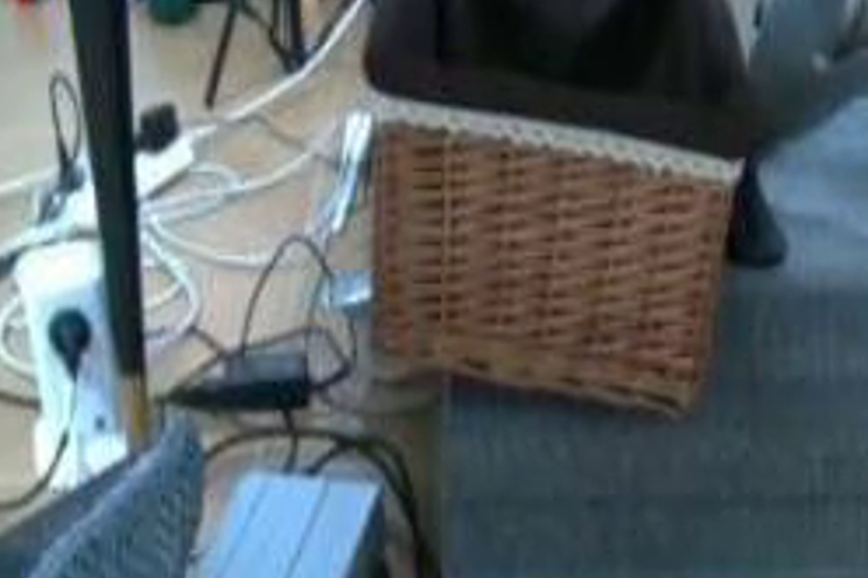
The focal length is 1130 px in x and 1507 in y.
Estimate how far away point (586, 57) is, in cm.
127.5
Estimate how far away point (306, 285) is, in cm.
143.2
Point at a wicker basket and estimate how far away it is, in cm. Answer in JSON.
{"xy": [547, 253], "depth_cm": 95.0}
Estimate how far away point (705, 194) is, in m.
0.933
